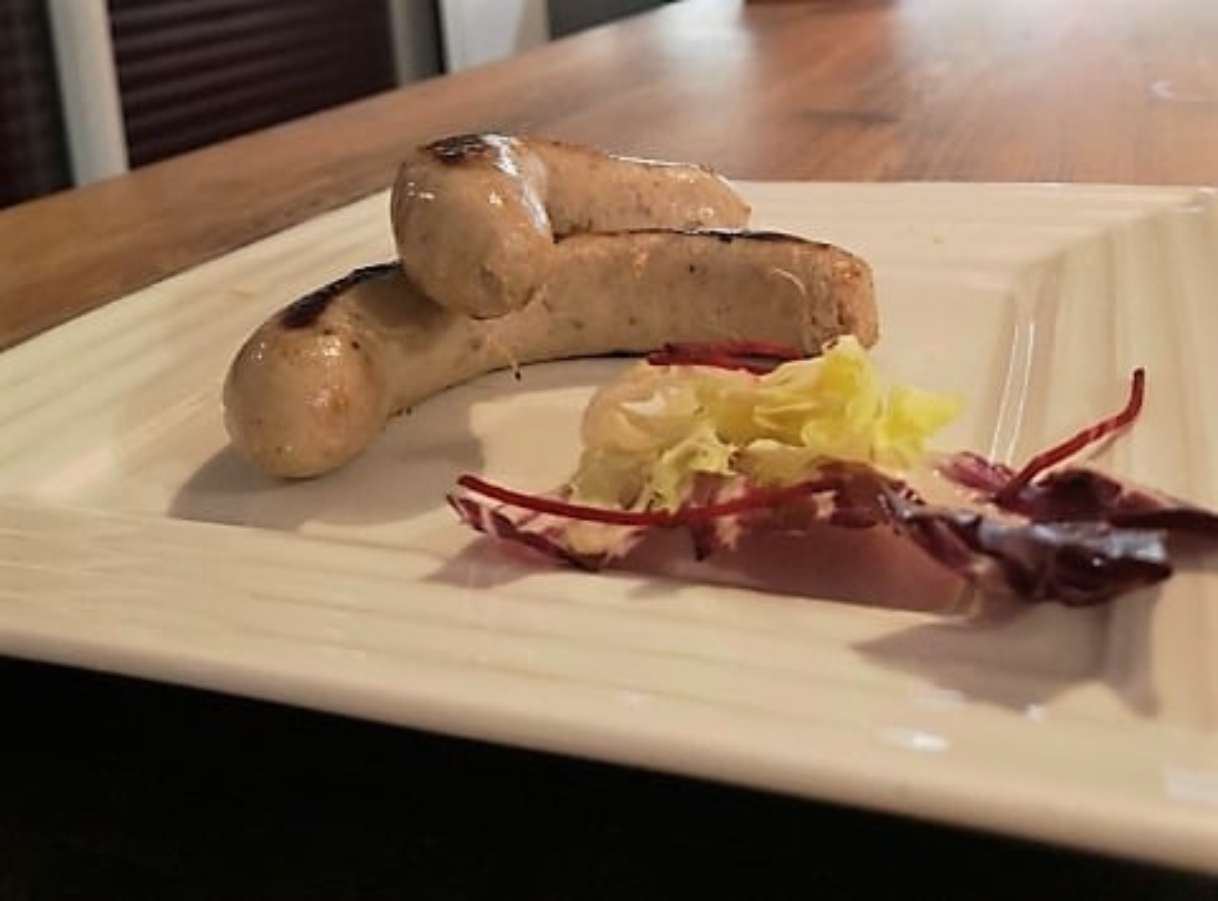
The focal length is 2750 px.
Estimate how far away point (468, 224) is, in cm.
44.8
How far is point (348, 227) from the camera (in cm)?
60.2
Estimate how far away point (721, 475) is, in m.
0.41
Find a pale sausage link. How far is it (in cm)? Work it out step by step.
Pixel: (572, 318)
Edge pixels: (227, 394), (861, 262)
Size in the image = sqrt((861 - 227)^2 + (394 - 262)^2) = 648 px
True size: about 11.3 cm
Depth = focal length * true size / size in the image = 2750 * 11.3 / 648 = 48.0 cm
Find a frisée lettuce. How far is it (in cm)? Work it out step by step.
Pixel: (747, 425)
Edge pixels: (584, 445), (955, 399)
Size in the image = sqrt((955 - 584)^2 + (445 - 399)^2) = 374 px
True size: about 5.7 cm
Depth = focal length * true size / size in the image = 2750 * 5.7 / 374 = 41.9 cm
